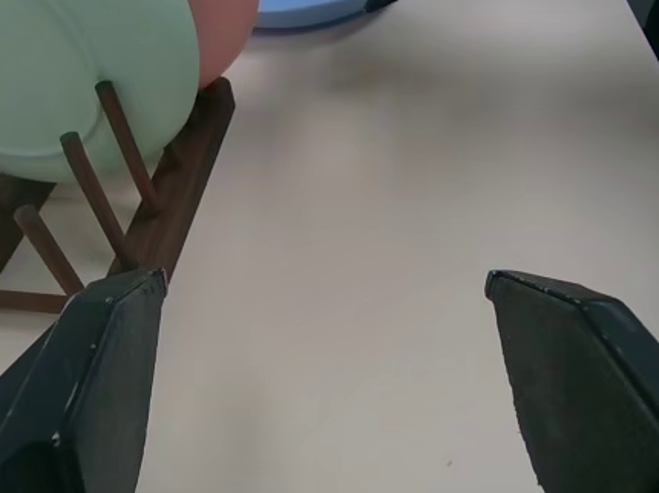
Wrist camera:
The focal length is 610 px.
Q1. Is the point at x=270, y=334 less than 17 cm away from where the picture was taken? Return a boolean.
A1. False

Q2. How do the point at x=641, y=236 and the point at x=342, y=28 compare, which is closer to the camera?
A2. That's the point at x=641, y=236.

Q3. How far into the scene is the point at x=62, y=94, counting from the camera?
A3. 24.4 cm from the camera.

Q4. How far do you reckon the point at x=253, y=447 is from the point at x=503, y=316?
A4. That's roughly 15.0 cm.

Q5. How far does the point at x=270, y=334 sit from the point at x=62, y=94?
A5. 13.5 cm

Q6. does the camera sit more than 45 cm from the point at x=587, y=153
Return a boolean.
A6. False

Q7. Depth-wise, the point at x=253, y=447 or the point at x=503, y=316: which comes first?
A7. Going with the point at x=503, y=316.

